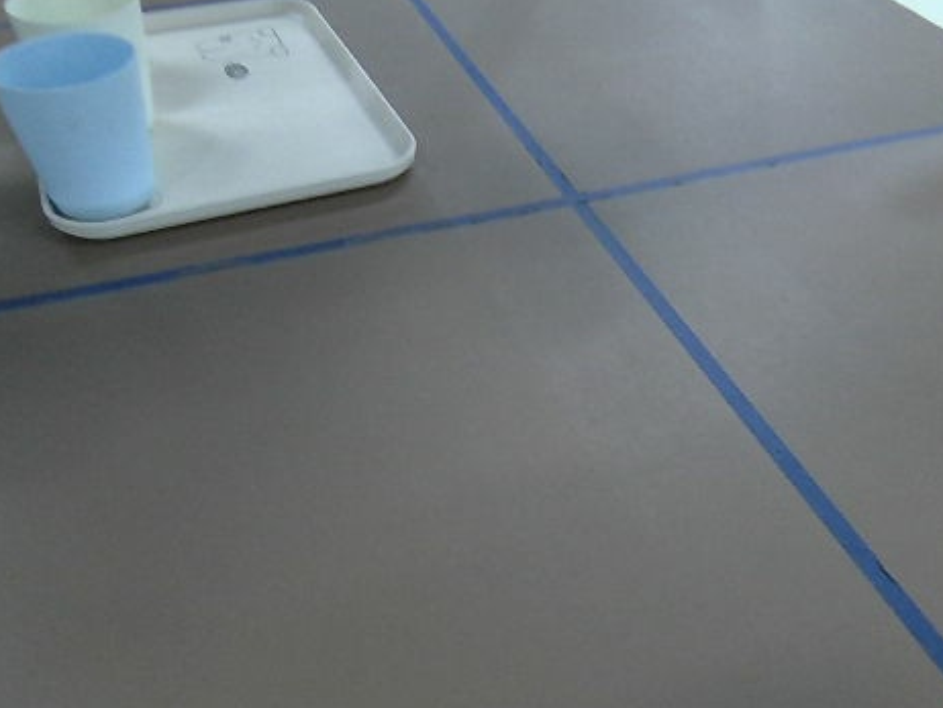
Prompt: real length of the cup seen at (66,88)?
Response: 10.0 cm

